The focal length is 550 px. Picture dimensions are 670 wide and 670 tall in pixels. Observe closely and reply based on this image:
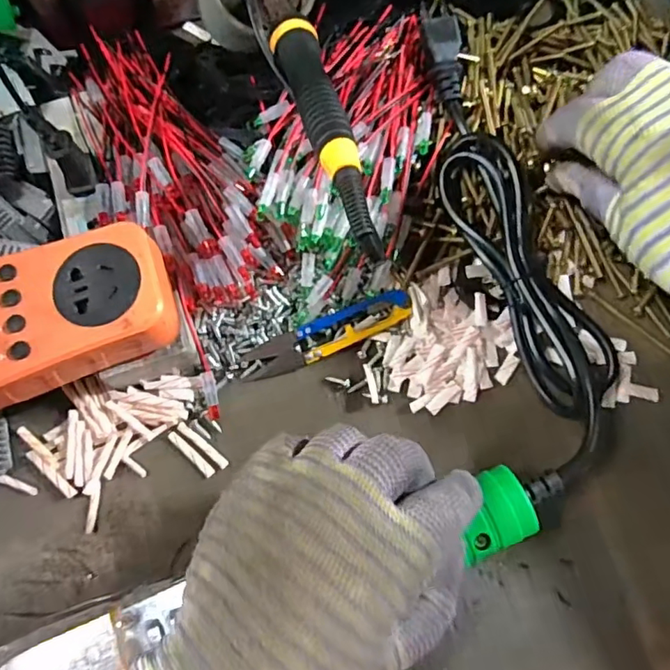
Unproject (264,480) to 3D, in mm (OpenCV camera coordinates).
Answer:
(-27, 55, 206)

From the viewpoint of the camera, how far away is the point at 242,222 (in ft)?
0.97

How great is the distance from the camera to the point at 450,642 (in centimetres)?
26.9

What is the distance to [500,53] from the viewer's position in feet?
1.11

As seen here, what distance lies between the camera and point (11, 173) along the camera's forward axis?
1.049 ft

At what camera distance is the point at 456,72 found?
319mm

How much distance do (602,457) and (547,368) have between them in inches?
2.21

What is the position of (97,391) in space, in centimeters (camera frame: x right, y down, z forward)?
(-13.1, 3.1, 29.8)

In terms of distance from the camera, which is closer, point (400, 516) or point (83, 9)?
point (400, 516)

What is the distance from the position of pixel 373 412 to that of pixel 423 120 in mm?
169

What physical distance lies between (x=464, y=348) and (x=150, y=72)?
24.9 cm

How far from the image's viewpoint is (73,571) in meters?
0.28

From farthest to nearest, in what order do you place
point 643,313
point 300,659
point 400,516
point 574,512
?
point 643,313
point 574,512
point 400,516
point 300,659

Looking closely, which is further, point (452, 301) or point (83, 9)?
point (83, 9)

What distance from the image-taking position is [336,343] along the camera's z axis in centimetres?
31.0

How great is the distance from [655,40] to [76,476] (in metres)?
0.43

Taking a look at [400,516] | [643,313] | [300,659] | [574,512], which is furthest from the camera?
[643,313]

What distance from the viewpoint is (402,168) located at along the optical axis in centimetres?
31.2

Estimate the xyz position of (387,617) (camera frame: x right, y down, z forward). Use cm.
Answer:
(1.6, 8.8, 17.1)

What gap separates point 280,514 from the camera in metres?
0.19

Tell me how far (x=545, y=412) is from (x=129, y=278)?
0.23 meters

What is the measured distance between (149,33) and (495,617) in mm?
425

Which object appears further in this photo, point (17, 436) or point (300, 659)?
point (17, 436)
